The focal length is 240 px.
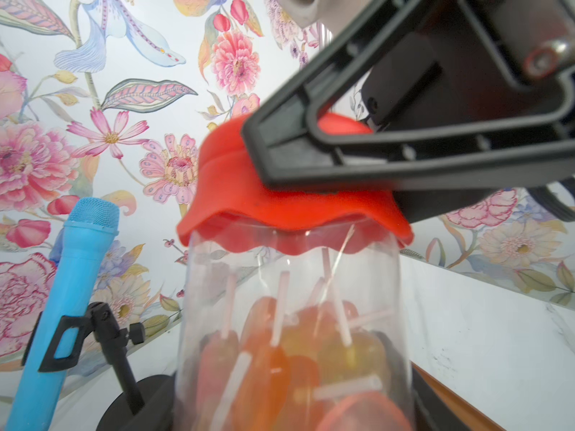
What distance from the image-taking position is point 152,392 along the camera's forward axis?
37.5 cm

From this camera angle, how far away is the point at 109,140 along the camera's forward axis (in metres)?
0.410

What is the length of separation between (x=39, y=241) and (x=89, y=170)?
120 mm

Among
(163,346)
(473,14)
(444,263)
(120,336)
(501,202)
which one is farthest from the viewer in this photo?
(444,263)

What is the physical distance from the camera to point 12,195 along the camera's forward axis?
348mm

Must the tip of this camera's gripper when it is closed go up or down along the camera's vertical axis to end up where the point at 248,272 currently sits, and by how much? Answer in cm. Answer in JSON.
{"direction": "up", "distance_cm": 3.5}

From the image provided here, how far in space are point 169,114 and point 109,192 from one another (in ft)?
0.560

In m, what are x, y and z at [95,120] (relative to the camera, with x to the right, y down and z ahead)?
(-0.305, -0.143, 0.393)

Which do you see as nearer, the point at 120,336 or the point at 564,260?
the point at 120,336

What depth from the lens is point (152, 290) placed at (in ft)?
1.663

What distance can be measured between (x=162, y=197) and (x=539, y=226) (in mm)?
797

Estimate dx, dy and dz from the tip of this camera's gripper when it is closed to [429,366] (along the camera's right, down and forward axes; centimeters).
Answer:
(22.6, 17.9, 28.9)

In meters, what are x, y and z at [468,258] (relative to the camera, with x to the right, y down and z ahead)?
(0.477, 0.106, 0.621)

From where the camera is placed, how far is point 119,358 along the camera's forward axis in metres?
0.307

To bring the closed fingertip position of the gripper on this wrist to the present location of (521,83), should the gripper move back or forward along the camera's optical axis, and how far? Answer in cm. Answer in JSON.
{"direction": "back", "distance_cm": 5.0}

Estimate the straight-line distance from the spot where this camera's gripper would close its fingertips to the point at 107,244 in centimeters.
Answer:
27.7

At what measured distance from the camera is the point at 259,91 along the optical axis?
1.976 feet

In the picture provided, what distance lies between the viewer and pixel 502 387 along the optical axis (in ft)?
1.137

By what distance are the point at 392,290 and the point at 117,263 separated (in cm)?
51.6

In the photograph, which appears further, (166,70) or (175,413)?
(166,70)

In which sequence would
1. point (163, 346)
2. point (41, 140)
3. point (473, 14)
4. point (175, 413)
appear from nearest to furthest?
1. point (473, 14)
2. point (175, 413)
3. point (41, 140)
4. point (163, 346)

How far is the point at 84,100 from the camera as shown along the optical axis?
381 millimetres

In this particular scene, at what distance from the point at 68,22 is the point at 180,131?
0.198m

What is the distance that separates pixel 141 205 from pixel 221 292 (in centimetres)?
47.7

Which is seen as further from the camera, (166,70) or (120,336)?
(166,70)

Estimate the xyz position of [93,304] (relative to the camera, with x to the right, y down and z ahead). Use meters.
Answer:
(-0.225, 0.097, 0.293)

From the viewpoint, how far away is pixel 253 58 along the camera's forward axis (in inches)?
22.54
